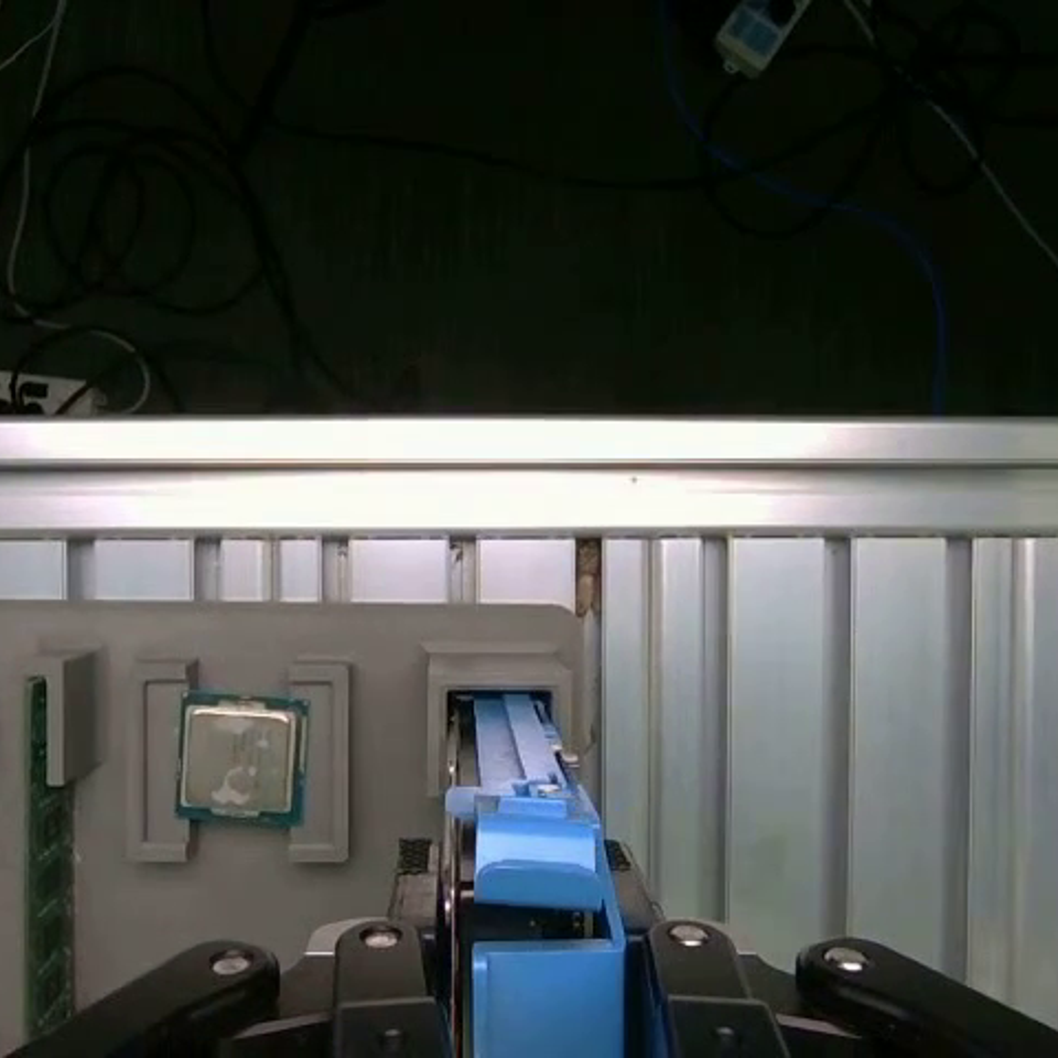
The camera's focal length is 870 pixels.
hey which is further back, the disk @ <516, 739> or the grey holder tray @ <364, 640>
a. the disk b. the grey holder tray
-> b.
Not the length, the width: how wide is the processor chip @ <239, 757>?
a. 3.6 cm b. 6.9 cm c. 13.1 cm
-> a.
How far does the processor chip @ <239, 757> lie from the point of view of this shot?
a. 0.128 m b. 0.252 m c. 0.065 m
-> b.
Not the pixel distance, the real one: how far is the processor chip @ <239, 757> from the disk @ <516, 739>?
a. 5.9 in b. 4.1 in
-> b.
